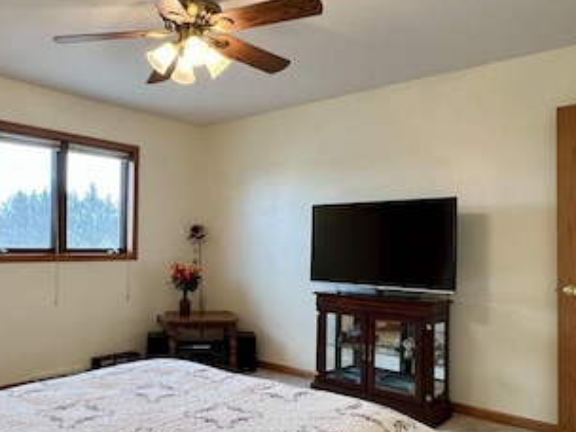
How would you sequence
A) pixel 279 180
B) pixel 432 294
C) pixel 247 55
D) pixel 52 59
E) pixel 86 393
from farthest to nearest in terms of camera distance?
1. pixel 279 180
2. pixel 432 294
3. pixel 52 59
4. pixel 247 55
5. pixel 86 393

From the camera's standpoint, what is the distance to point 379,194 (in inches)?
171

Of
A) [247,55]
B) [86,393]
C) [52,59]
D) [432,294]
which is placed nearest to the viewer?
[86,393]

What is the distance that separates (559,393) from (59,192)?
3859mm

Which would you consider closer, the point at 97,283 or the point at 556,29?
the point at 556,29

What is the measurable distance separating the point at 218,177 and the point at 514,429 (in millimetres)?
3307

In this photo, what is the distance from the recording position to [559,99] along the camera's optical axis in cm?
372

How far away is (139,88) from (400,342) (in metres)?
2.78

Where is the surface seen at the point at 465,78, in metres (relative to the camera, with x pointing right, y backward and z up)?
(1.23, -4.03, 0.99)

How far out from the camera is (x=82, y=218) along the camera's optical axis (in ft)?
13.9

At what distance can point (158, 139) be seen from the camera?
490 cm

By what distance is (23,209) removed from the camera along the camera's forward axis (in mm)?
3797

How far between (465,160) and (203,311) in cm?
279

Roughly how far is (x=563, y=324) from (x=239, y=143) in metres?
3.09

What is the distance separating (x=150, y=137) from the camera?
4.81 meters

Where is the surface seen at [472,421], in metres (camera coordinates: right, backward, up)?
(1.23, -3.79, -1.44)

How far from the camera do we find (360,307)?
3.91 m

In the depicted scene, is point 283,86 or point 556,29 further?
point 283,86

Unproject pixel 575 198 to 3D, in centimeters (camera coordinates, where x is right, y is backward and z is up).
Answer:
(170, -350, 10)

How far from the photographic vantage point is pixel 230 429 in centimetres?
164

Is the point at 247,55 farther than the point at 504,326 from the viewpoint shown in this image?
No

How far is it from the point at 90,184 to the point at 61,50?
1.48m

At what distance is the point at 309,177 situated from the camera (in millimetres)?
4713
